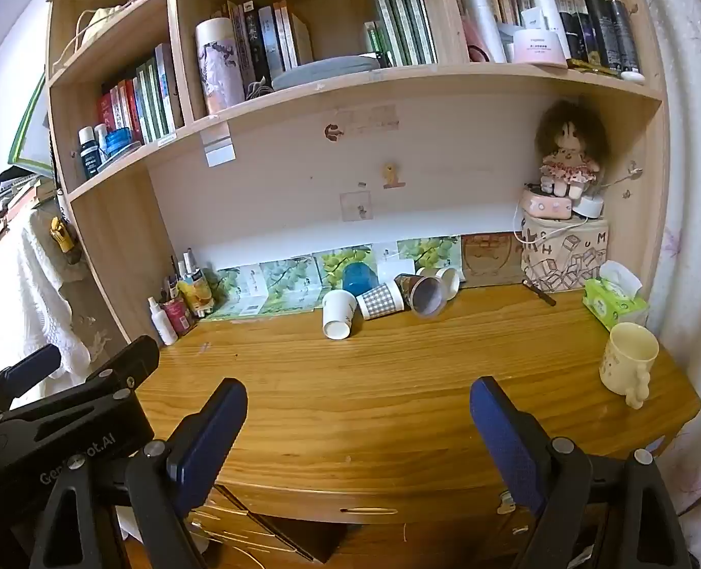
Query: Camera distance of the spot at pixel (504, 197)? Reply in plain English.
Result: Depth: 648 millimeters.
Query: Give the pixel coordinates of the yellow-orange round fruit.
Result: There isn't a yellow-orange round fruit in this view.
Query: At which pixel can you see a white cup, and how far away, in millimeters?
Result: (338, 315), 595 millimeters
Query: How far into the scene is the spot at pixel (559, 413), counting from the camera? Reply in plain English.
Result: It's roughly 343 millimeters from the lens.
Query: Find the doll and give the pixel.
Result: (567, 154)
